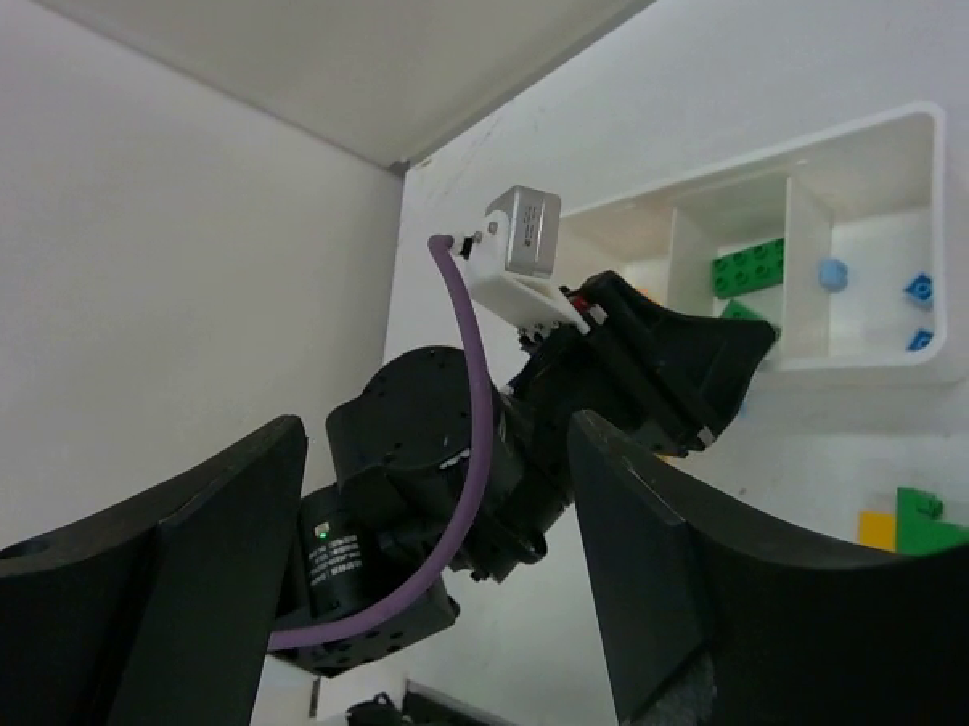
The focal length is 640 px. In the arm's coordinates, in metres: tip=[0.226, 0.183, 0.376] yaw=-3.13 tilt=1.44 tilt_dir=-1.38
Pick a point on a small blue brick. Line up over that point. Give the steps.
Small blue brick: pixel (831, 269)
Spot straight below the gripper: (965, 560)
Gap right in the picture ≈ -0.009 m
Gap up in the picture ≈ 0.184 m
Picture right, in the arm's axes = (cos(yaw), sin(yaw)) = (cos(-3.13), sin(-3.13)) = (-1.000, -0.012)
Picture up, in the arm's axes = (-sin(yaw), cos(yaw)) = (0.012, -1.000)
Move = gap right × picture right + gap up × picture up = -0.009 × (-1.000, -0.012) + 0.184 × (0.012, -1.000) = (0.011, -0.184) m
Goal = tip + move = (0.226, 0.183) + (0.011, -0.184) = (0.237, -0.001) m
Distance to move = √(0.011² + (-0.184)²) = 0.184 m
Lined up already (within 0.02 m)? 0.184 ≥ 0.02, so no
